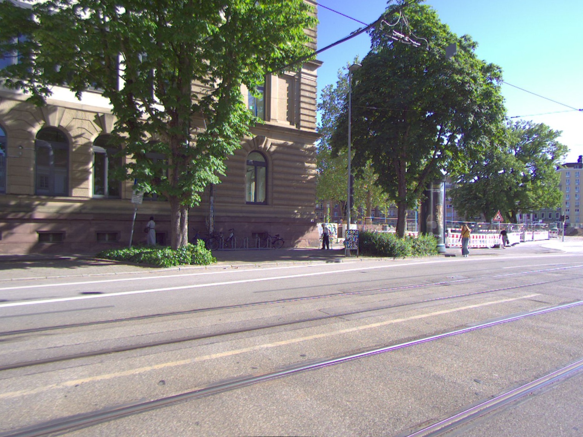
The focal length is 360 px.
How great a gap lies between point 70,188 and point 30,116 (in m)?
3.27

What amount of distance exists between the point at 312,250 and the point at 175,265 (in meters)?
8.12

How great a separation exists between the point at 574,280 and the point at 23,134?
2023 cm

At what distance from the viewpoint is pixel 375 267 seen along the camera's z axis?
12.5 meters

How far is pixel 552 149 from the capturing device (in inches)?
2600

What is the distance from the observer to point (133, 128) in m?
12.3

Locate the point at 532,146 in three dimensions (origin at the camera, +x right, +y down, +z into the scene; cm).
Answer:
(4443, -1268, 6780)

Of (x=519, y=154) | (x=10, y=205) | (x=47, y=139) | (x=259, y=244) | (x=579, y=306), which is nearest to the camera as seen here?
(x=579, y=306)

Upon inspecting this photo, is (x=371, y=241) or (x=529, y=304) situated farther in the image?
(x=371, y=241)

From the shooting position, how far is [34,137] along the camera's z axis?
15.4 metres

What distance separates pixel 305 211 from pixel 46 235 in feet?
45.0

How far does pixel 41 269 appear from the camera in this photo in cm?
1040

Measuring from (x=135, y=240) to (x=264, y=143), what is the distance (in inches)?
347

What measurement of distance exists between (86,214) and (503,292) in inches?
635

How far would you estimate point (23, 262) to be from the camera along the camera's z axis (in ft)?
38.0

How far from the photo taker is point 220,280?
347 inches

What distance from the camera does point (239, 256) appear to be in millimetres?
14643

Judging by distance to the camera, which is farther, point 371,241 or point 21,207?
point 371,241

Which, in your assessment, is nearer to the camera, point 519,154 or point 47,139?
point 47,139

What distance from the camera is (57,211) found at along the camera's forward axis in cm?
1531

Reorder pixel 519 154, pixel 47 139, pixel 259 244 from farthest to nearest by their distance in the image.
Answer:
1. pixel 519 154
2. pixel 259 244
3. pixel 47 139

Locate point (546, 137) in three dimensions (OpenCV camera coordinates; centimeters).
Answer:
(4696, -1442, 6798)

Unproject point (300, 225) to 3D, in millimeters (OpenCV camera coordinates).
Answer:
(553, 428, 22240)
